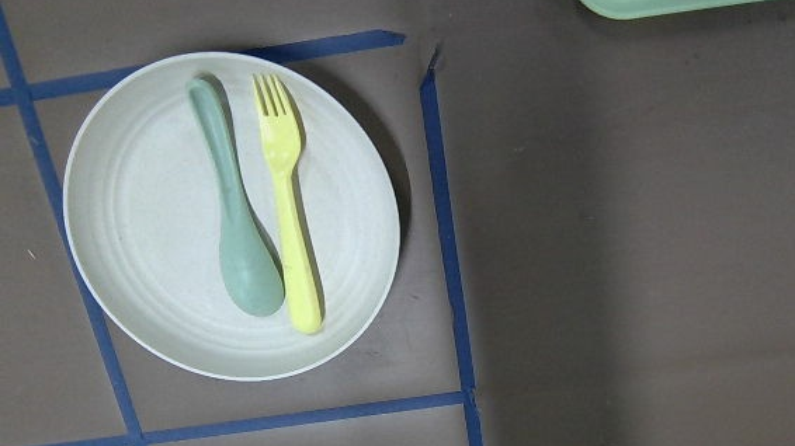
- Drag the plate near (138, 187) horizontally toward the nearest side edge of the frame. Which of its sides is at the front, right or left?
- Left.
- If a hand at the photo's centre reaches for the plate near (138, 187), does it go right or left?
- Left.
